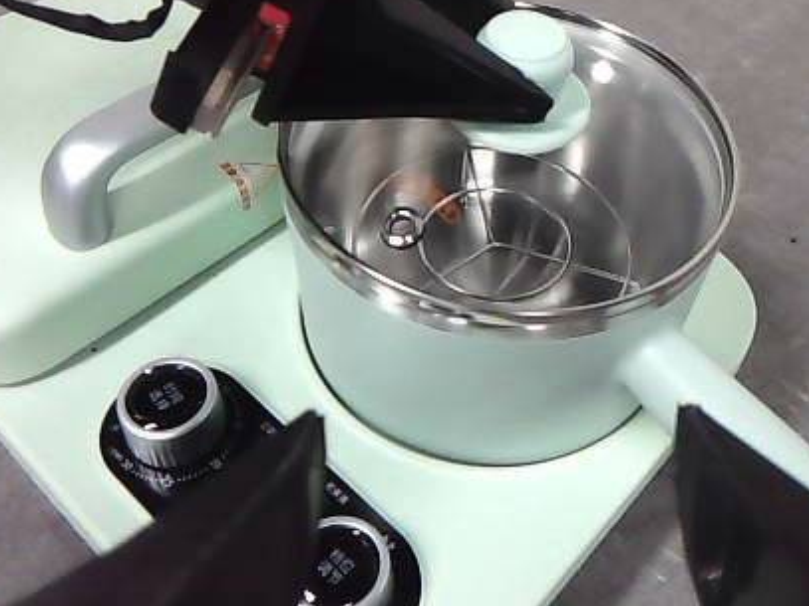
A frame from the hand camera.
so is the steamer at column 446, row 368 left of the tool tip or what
Yep.

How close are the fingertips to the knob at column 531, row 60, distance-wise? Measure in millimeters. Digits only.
167

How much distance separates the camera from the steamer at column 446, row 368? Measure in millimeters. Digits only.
277

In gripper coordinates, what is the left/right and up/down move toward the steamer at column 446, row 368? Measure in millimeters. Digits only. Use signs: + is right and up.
-17, -70

